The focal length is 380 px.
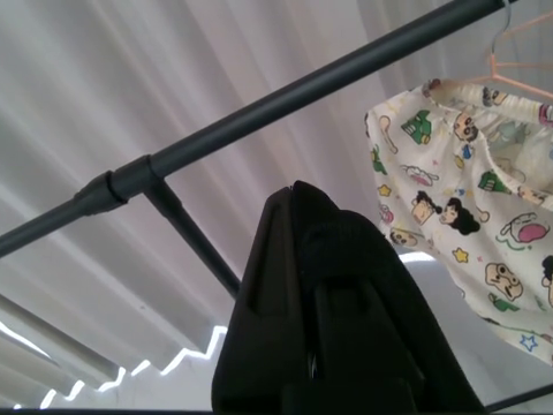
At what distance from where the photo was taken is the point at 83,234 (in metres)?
1.132

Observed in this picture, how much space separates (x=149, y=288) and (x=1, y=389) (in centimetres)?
85.5

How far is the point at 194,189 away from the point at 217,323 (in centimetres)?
70.3

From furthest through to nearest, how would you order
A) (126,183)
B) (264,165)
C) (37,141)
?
(264,165), (37,141), (126,183)

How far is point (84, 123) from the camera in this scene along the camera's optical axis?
35.75 inches

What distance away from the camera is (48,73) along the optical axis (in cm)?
81.2

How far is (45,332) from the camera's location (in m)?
1.349

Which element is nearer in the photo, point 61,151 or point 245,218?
point 61,151

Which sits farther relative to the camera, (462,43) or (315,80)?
(462,43)

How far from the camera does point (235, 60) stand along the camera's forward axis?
899mm

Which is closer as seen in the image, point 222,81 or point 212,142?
point 212,142

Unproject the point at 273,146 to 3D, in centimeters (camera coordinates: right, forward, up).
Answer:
(-0.9, 109.8, 17.6)

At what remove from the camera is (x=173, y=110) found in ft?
3.111

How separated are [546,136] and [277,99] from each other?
0.276m

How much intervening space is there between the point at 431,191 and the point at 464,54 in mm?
674

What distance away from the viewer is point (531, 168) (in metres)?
0.411

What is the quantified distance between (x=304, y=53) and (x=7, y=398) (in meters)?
1.846

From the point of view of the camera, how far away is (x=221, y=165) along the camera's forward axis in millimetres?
1101

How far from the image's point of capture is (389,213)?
0.629 metres

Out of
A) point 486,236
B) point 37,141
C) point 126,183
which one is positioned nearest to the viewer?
point 126,183

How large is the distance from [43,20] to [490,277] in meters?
0.934

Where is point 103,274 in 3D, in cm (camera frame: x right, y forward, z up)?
(-59.3, 125.6, -23.1)

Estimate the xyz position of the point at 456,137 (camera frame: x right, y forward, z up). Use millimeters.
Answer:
(212, 450, 82)
